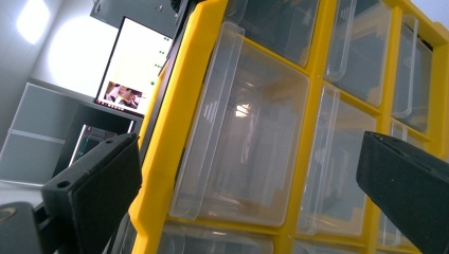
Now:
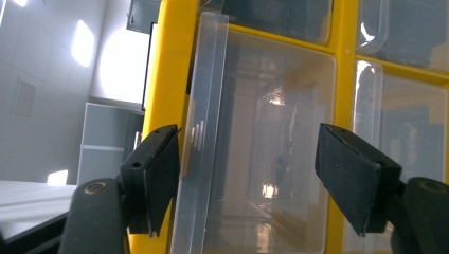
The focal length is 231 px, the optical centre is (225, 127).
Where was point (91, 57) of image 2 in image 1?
[41, 35]
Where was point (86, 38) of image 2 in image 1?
[39, 13]
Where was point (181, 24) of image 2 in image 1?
[209, 26]
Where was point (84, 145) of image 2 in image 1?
[13, 130]
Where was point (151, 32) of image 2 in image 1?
[122, 26]
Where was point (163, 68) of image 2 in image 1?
[189, 56]
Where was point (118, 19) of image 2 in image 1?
[82, 3]
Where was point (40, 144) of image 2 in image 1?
out of view
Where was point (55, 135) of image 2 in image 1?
out of view
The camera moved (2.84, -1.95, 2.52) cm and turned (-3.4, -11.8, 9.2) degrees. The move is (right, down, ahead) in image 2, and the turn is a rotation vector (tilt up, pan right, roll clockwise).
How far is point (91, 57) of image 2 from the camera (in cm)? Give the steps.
Match in image 1: (41, 35)
Lens distortion: small
Corrected for the turn = (41, 35) rotated by (3.4, 11.8, -9.2) degrees = (94, 56)
Shift in x = 94 - 91 = 3 px, too small to triangulate
Depth: about 330.9 cm
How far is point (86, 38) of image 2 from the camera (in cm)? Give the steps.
Match in image 1: (39, 13)
Lens distortion: small
Corrected for the turn = (39, 13) rotated by (3.4, 11.8, -9.2) degrees = (89, 37)
Shift in x = 89 - 86 = 3 px, too small to triangulate
Depth: about 315.5 cm
